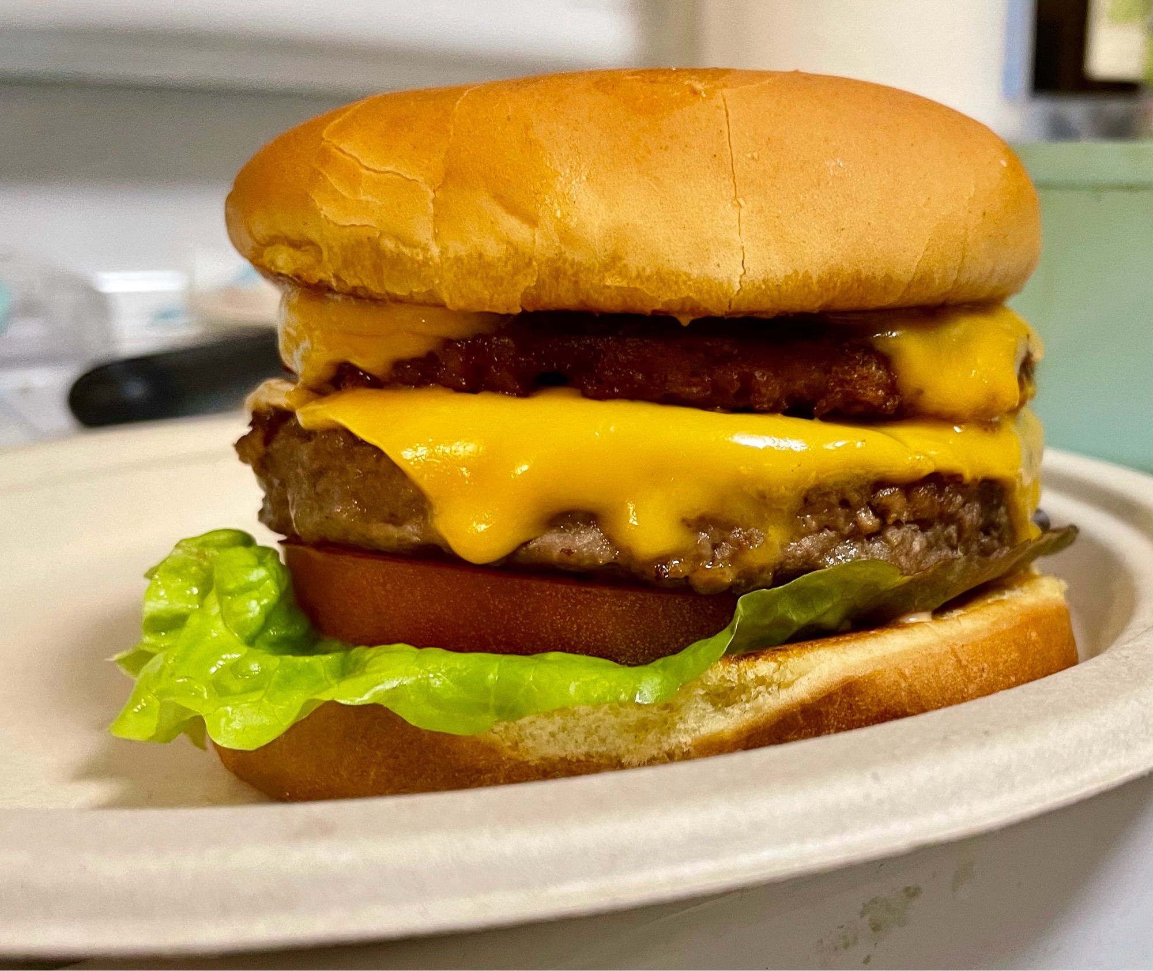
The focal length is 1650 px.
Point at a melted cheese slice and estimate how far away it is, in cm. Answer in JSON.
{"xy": [908, 340], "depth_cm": 21.7}
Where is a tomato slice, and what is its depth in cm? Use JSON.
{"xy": [494, 606], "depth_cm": 21.7}
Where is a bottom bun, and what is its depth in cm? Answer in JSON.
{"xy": [695, 711], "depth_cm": 21.1}
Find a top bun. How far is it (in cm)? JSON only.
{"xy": [642, 196], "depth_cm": 20.3}
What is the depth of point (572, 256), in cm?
20.4
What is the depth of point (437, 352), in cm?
21.8
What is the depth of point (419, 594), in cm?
22.1
